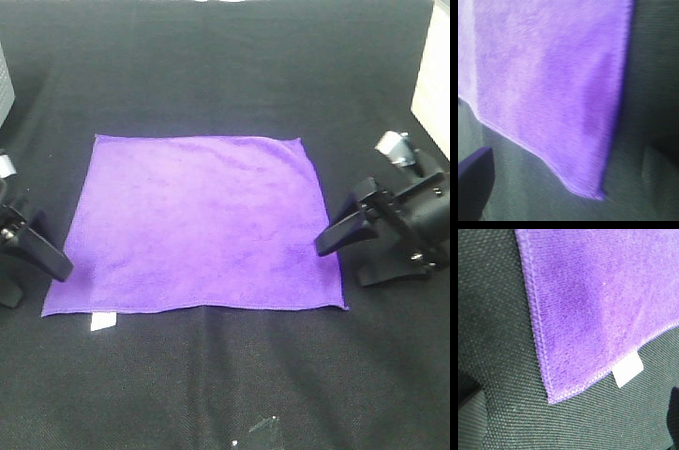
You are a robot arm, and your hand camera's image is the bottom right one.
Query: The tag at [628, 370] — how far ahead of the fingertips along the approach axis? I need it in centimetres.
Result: 7.0 centimetres
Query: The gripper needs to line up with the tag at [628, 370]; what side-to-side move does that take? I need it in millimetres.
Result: right by 40 millimetres
